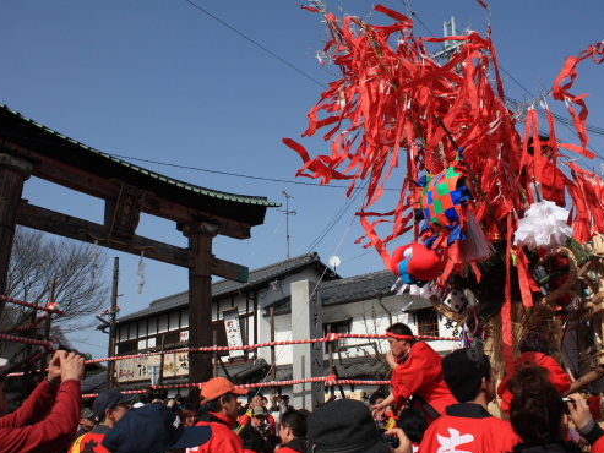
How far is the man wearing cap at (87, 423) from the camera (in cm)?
547.3
